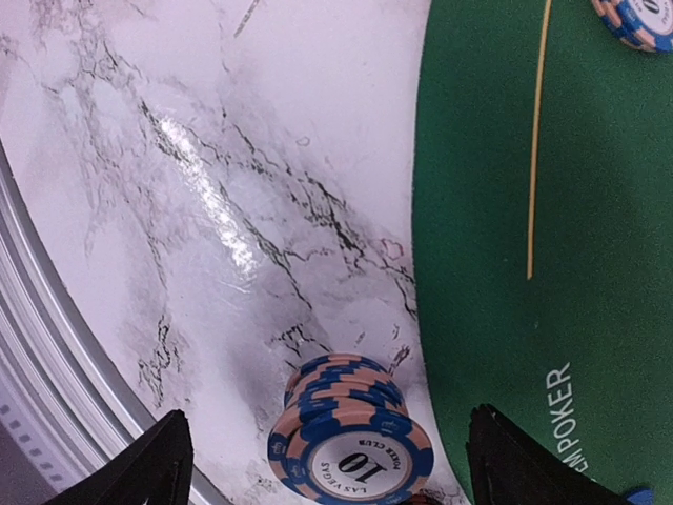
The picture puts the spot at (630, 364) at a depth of 10.5 cm.
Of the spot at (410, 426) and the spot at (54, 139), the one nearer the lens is the spot at (410, 426).
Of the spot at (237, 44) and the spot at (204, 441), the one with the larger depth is the spot at (204, 441).
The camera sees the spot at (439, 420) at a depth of 11.4 cm.
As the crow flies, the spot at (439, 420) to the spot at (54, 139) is 17.6 cm.
